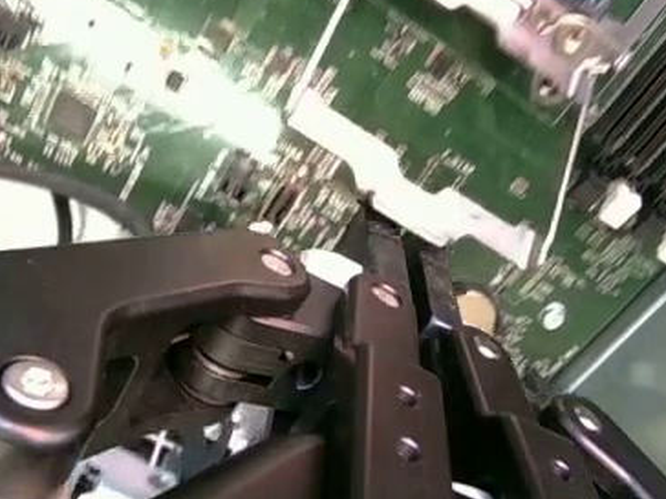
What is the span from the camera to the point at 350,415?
0.281 feet

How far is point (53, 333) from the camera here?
7.6 centimetres

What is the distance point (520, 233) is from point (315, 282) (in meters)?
0.098

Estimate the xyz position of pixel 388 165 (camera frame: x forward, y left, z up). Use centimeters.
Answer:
(19.9, -1.5, 2.2)

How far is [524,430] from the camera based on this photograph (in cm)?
9.9

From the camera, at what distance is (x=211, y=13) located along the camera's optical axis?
18.2 centimetres

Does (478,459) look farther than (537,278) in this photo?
No

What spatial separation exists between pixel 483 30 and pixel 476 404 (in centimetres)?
10.7

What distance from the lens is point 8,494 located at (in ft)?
0.217

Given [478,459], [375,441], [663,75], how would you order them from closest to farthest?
[375,441]
[478,459]
[663,75]

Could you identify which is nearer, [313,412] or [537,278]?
[313,412]

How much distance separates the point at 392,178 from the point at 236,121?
0.044 metres

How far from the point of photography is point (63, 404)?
68 millimetres

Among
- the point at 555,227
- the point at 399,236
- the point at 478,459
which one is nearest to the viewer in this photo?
the point at 478,459

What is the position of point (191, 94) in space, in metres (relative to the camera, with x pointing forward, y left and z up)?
(0.192, 0.037, 0.040)

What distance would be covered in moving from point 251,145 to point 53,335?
0.417 feet

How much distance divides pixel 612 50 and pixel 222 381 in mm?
130

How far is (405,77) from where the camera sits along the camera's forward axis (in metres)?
0.188

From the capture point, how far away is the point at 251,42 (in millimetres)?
185

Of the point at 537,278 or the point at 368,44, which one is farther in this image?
the point at 537,278

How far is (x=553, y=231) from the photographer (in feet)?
0.673

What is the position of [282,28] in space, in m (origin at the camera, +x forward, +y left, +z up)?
(0.183, 0.012, 0.054)

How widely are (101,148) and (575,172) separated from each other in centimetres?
12.8
